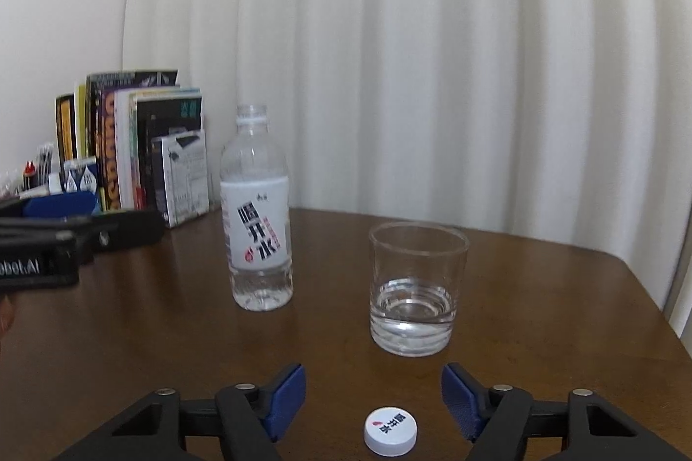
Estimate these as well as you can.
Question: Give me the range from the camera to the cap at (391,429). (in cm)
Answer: about 18.6 centimetres

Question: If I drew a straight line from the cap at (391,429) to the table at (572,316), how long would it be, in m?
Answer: about 0.233 metres

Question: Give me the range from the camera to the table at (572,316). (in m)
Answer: about 0.323 metres

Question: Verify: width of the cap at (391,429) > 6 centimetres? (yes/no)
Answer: no

